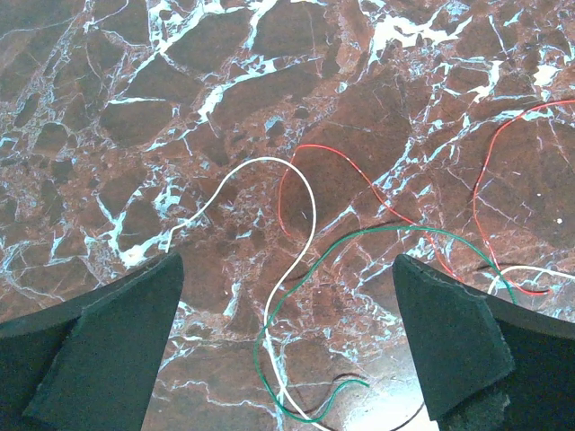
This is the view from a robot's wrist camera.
What distance separates the surface at <457, 345> from the camera? Use millimeters. approx. 94 mm
does the surface at <479, 189> sit closer to the lens than the surface at <465, 397> does no
If I'm looking through this camera, how far away is the surface at <323, 218>? Use millimeters. approx. 296 mm
Say the depth of the surface at <207, 250>. Use millimeters. approx. 305 mm
What's the straight distance from the surface at <465, 397> over to the surface at <520, 249>? Use millimeters. approx. 229 mm
distance from the surface at <323, 218> to the surface at <457, 345>? Use millimeters. approx. 205 mm
